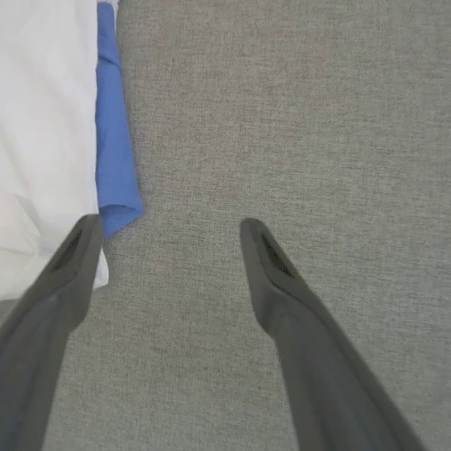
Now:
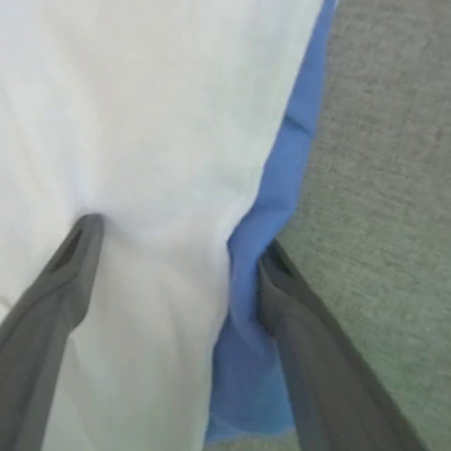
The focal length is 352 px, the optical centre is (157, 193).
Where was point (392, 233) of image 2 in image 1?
[165, 103]
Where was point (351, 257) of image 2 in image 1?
[152, 119]
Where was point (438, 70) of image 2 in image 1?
[167, 36]
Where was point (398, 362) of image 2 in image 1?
[183, 159]
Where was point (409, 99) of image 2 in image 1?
[159, 49]
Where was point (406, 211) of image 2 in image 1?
[168, 93]
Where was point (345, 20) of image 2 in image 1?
[128, 25]
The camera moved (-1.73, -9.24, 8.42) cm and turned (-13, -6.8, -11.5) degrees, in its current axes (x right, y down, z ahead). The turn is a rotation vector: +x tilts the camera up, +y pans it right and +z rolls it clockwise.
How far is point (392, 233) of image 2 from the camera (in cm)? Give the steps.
Match in image 1: (165, 103)
Lens distortion: small
With the camera's turn undone = (165, 103) rotated by (13, 6.8, 11.5) degrees = (238, 18)
Parallax in y = 18 − 233 = -215 px
Pixels from centre = 18 − 193 = -175 px
Depth = (focal length × move down − pixels from centre × move ahead) ÷ parallax = (352 × (-9.24) − (-175) × 8.42) ÷ (-215) = (-3252.48 − (-1473.5)) ÷ (-215) = -1778.98 ÷ (-215) = 8.3 cm
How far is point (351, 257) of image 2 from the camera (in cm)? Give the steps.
Match in image 1: (152, 119)
Lens distortion: small
With the camera's turn undone = (152, 119) rotated by (13, 6.8, 11.5) degrees = (220, 34)
Parallax in y = 34 − 257 = -223 px
Pixels from centre = 34 − 193 = -159 px
Depth = (focal length × move down − pixels from centre × move ahead) ÷ parallax = (352 × (-9.24) − (-159) × 8.42) ÷ (-223) = (-3252.48 − (-1338.78)) ÷ (-223) = -1913.7 ÷ (-223) = 8.6 cm
